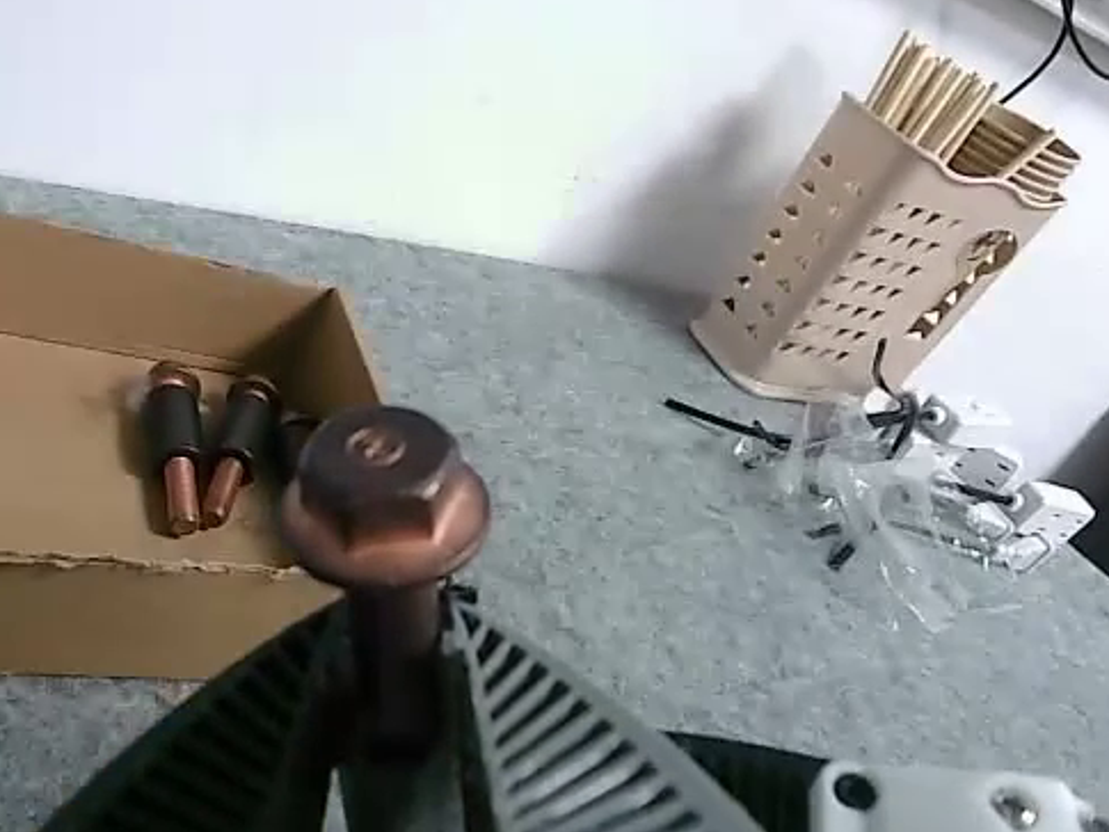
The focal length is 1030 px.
width check, the beige slotted holder vs 25 centimeters: is it wider
Reply YES or NO. NO.
I want to know how far the beige slotted holder is from the camera. Answer in a sentence. The distance between the camera and the beige slotted holder comes out to 50.2 centimeters.
